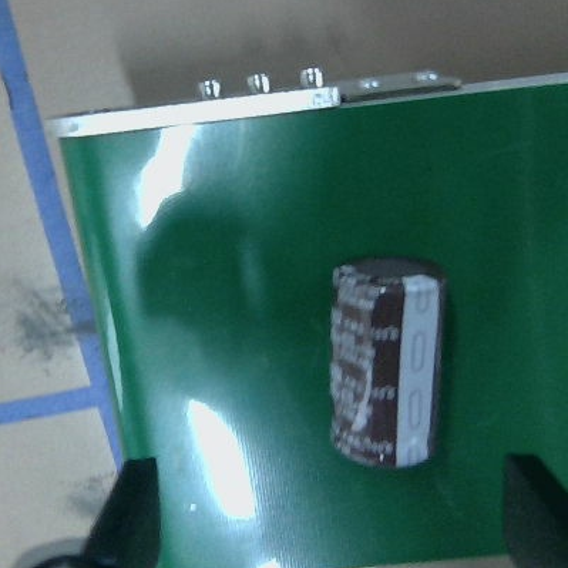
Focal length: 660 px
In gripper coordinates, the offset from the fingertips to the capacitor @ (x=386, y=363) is 2 cm to the right, 2 cm up and 3 cm forward.
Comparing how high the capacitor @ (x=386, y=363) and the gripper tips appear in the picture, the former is higher.
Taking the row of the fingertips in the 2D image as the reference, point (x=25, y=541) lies below it.
